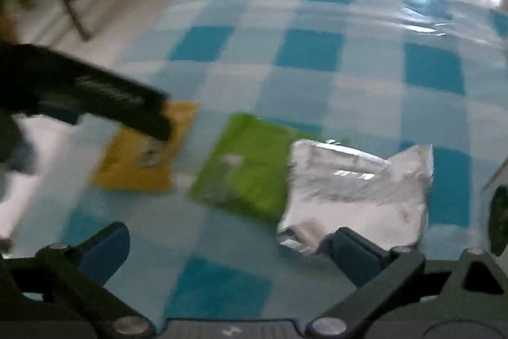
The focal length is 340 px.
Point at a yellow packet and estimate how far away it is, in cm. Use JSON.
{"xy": [135, 161], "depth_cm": 24.1}
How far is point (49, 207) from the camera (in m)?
0.25
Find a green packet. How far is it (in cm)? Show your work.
Position in the image: (243, 178)
Endpoints: (231, 211), (275, 123)
Span in the image = sqrt((275 - 231)**2 + (211 - 123)**2) = 98 px
Real span ~ 6.8 cm
Distance from the camera = focal length * real span / span in the image = 340 * 6.8 / 98 = 23.6 cm
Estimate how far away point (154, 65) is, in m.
0.33
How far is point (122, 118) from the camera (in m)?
0.17
